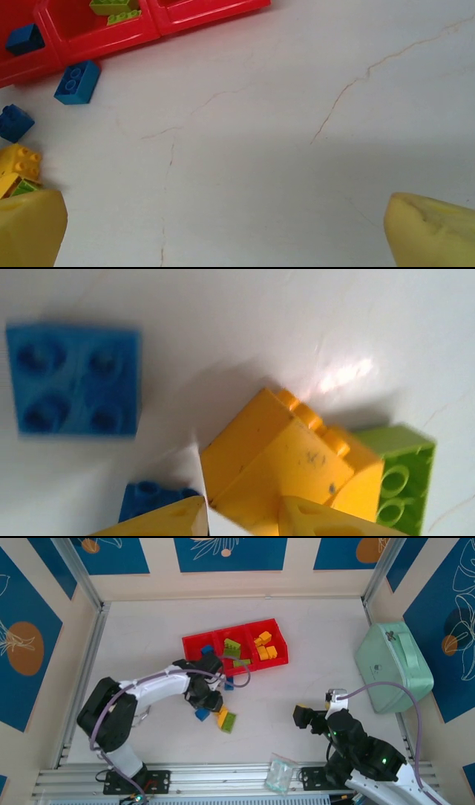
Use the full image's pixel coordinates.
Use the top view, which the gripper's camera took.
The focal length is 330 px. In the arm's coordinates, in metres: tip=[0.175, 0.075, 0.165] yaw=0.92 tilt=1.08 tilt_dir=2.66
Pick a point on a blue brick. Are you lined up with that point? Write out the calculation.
Blue brick: at (23, 39)
Going straight down, the gripper lands at: (293, 266)
Gap right in the picture ≈ -0.312 m
Gap up in the picture ≈ 0.261 m
Picture right, in the arm's axes = (cos(yaw), sin(yaw)) = (cos(0.92), sin(0.92)) = (0.606, 0.796)
Picture up, in the arm's axes = (-sin(yaw), cos(yaw)) = (-0.796, 0.606)
Move = gap right × picture right + gap up × picture up = -0.312 × (0.606, 0.796) + 0.261 × (-0.796, 0.606) = (-0.397, -0.090) m
New position = tip + move = (0.175, 0.075) + (-0.397, -0.090) = (-0.222, -0.015) m
Length of the move = √((-0.397)² + (-0.090)²) = 0.407 m
Lined up (within 0.02 m)? 0.407 ≥ 0.02, so no
